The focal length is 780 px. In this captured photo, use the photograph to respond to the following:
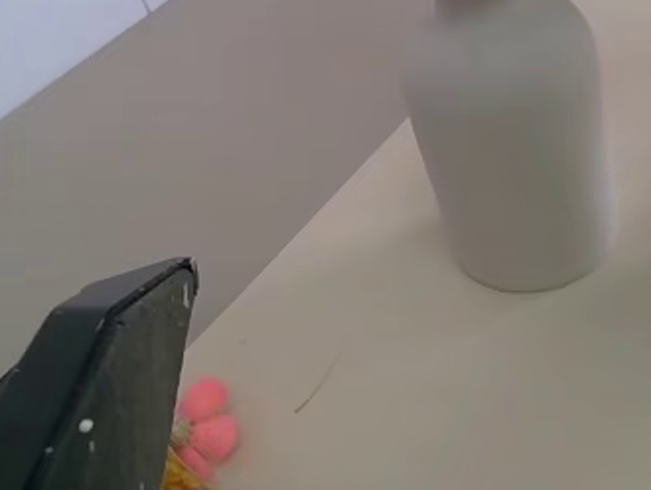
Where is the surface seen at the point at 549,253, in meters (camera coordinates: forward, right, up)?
(0.310, 0.090, -0.004)

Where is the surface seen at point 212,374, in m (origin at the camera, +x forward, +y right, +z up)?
(0.357, -0.051, -0.059)

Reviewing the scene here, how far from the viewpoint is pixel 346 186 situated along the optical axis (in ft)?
1.413

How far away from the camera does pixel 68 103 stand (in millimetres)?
669

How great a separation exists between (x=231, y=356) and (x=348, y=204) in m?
0.107

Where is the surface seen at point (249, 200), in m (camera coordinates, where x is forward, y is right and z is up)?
(0.455, -0.044, 0.026)

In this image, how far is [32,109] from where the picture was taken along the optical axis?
0.684 metres

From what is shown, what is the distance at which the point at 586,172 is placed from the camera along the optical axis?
294 millimetres

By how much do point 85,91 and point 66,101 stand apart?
0.060ft

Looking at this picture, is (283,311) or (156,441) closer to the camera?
(156,441)

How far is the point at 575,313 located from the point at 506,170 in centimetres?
6.9

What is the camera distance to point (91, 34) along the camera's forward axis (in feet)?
2.389

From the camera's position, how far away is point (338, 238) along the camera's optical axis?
399 millimetres

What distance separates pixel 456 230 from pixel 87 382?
0.264 meters

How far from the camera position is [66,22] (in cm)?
70.7

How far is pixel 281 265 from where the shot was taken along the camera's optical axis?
0.399 metres

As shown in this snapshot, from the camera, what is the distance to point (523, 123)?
0.901ft

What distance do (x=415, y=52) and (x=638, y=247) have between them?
0.424 ft

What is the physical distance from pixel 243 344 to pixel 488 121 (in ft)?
0.524
